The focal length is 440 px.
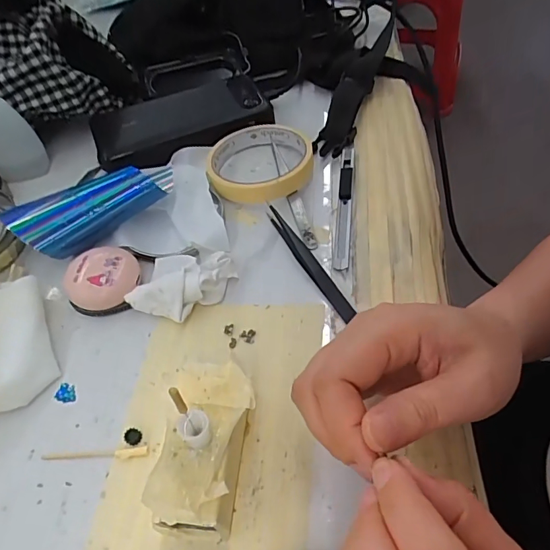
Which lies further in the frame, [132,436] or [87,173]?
[87,173]

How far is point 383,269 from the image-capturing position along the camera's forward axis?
0.307 metres

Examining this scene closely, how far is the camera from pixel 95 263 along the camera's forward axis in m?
0.309

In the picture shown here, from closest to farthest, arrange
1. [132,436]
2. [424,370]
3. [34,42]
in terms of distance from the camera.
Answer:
[424,370]
[132,436]
[34,42]

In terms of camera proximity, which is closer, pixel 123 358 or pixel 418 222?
pixel 123 358

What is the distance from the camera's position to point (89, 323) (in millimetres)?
307

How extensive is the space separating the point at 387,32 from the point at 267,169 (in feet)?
0.670

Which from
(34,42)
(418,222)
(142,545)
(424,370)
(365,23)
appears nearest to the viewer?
(424,370)

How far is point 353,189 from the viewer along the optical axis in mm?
356

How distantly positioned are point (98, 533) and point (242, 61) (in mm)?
417

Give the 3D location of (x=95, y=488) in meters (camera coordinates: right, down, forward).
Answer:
(-0.096, 0.115, 0.238)

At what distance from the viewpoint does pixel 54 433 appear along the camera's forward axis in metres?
0.260

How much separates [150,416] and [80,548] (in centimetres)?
7.1

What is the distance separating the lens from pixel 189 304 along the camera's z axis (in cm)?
30.0

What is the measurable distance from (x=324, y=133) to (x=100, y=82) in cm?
21.1

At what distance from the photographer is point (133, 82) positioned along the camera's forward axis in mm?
457

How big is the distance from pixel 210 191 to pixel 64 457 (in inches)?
8.38

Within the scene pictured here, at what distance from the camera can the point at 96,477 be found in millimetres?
241

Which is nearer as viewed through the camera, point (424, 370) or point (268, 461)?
point (424, 370)

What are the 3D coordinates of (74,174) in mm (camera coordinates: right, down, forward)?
(-178, -89, 414)

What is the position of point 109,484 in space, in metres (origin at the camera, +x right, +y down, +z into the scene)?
(-0.089, 0.113, 0.239)

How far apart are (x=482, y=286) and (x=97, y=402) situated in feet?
1.289

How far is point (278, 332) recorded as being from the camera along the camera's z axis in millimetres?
288
